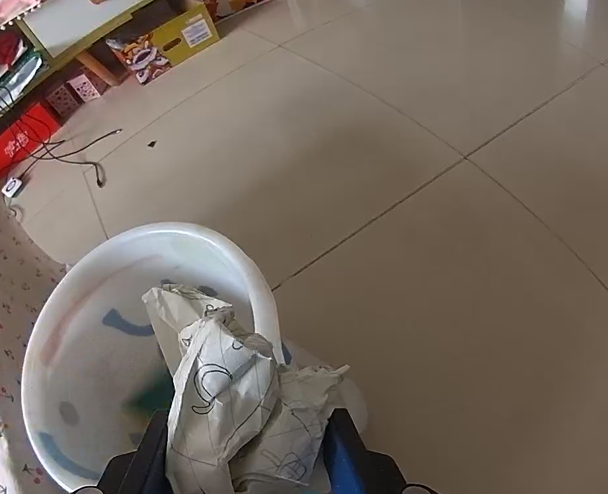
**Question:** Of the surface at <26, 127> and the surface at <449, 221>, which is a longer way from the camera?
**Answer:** the surface at <26, 127>

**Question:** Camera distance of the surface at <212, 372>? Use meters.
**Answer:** ~0.097 m

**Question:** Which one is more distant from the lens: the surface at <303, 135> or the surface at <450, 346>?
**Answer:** the surface at <303, 135>

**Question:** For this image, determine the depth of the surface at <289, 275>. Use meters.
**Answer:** ~0.595 m

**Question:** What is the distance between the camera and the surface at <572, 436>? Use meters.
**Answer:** ~0.388 m

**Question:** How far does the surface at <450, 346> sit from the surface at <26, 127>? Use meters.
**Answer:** ~1.239 m

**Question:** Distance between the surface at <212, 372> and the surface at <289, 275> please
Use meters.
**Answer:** ~0.498 m

